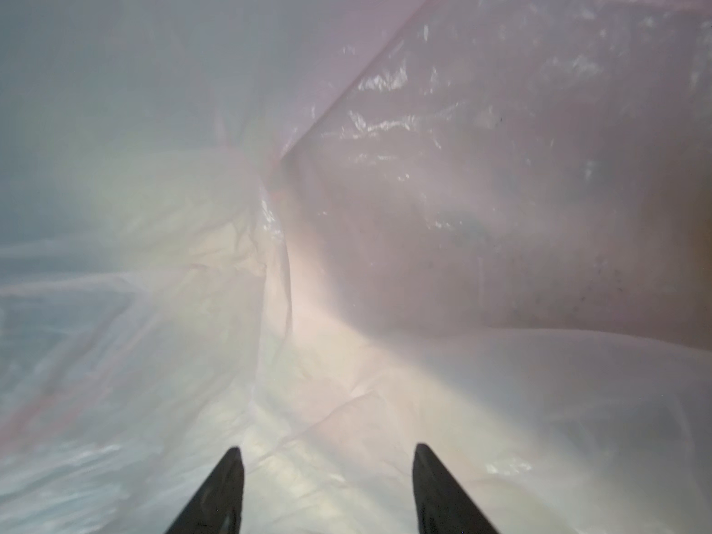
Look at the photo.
Input: How far sideways must you move the gripper to be aligned with the bag at (494, 213)? I need it in inches. Round it.
Output: 4 inches right.
Input: how far do the fingers have to go forward to get to the bag at (494, 213)
I need it in inches. Round it.
Output: 5 inches.
